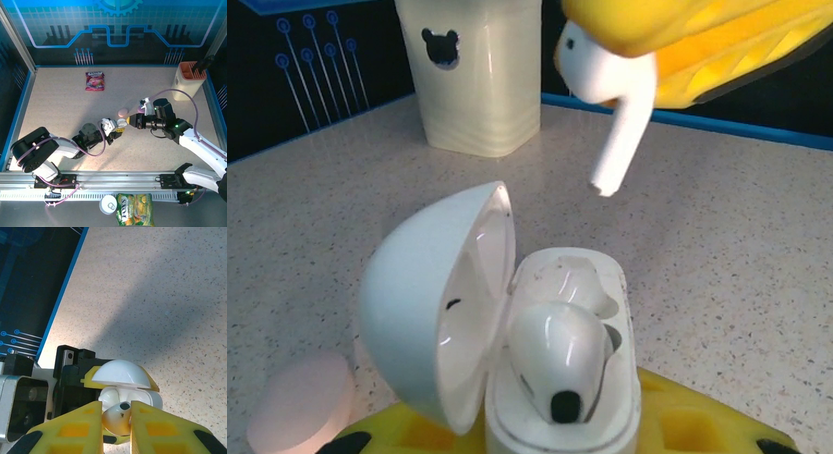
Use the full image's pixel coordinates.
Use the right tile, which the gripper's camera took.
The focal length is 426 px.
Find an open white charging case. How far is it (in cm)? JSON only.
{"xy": [534, 444], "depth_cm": 4.7}
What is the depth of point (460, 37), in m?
0.421
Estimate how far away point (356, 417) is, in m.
0.226
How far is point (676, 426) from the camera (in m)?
0.067
